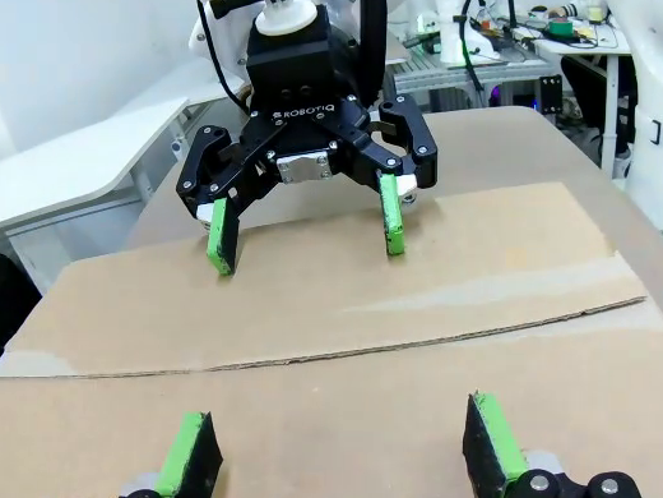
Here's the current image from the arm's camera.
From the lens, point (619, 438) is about 12.1 centimetres away.
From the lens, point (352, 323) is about 20.0 centimetres away.
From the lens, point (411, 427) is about 14.3 centimetres away.
